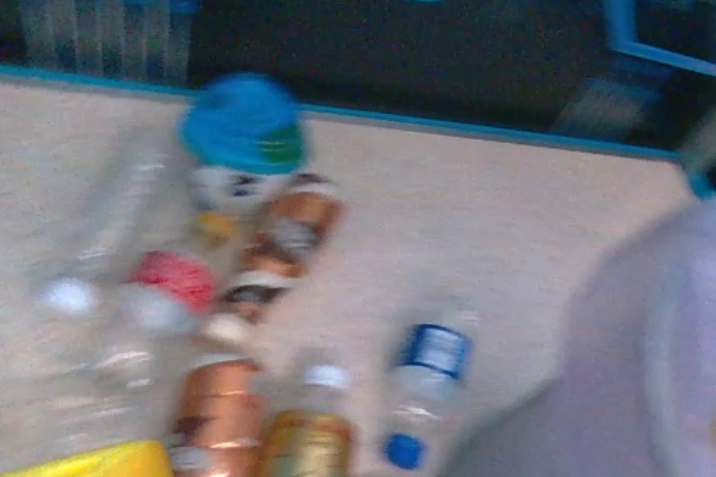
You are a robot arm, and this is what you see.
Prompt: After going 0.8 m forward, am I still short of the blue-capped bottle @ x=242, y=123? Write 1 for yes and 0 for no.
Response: 0

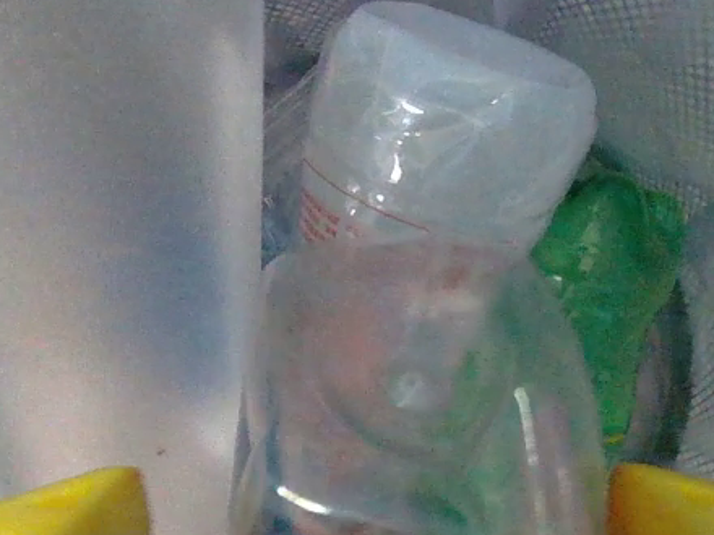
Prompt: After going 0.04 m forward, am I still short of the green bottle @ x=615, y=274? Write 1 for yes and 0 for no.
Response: 1

